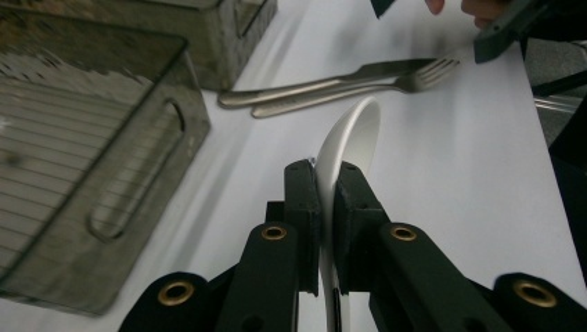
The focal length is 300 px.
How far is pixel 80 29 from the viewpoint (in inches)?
7.89

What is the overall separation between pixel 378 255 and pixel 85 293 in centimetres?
14.9

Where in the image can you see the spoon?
(353, 134)

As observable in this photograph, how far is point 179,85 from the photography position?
0.597 ft

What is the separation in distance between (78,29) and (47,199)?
11.8 centimetres

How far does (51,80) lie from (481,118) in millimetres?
371

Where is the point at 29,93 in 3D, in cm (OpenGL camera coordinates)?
(-23.2, 6.4, -26.2)

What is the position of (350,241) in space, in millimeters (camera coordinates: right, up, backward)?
(15, -19, -78)

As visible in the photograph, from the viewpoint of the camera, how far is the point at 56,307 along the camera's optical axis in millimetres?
140

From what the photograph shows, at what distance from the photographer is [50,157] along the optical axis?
0.734 ft

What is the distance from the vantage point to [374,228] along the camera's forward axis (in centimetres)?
7.7

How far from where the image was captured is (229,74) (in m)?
0.251

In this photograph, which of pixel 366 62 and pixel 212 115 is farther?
pixel 366 62

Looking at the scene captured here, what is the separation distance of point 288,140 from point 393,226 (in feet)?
0.557

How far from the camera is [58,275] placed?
0.127 metres

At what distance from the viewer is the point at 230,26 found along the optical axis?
232 mm

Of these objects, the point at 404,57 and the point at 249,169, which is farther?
the point at 404,57

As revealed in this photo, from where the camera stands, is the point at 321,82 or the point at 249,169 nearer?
the point at 249,169
